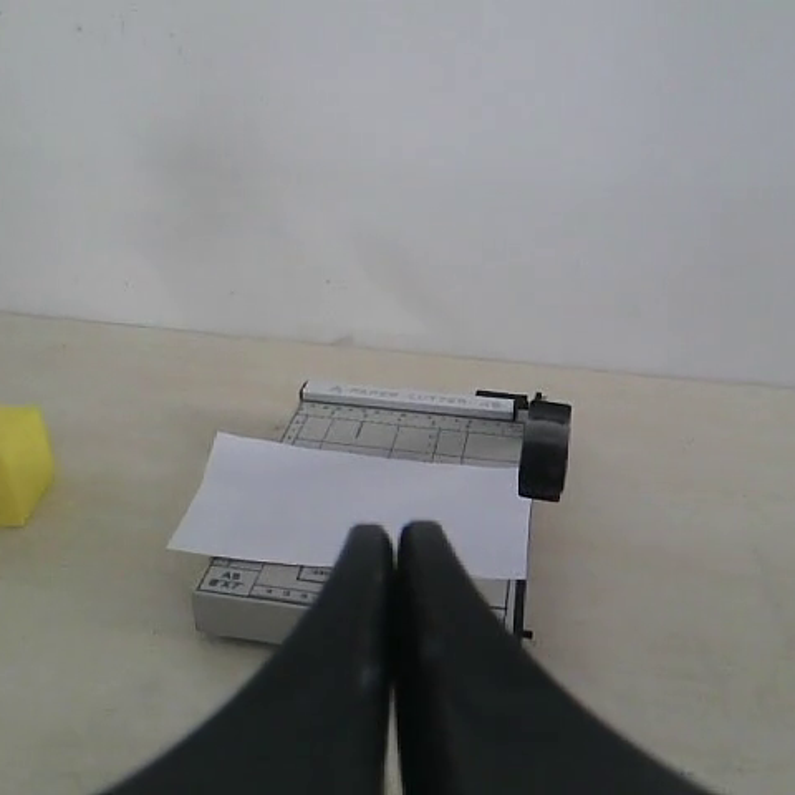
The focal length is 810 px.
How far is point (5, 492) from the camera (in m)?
0.544
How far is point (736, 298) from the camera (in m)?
0.674
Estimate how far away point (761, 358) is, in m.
0.695
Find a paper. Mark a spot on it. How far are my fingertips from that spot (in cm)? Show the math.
Where the fingertips would meet: at (396, 579), depth ~ 12.0 cm
Paper: at (272, 504), depth ~ 51.6 cm
Ahead = object depth - fingertip depth = 51.6 - 12.0 = 39.6 cm
Right of the fingertips ~ -8.0 cm
Down from the fingertips ~ 5.8 cm
Straight-line distance = sqrt(ahead**2 + right**2 + down**2) = sqrt(39.6**2 + (-8.0)**2 + 5.8**2) = 40.8 cm
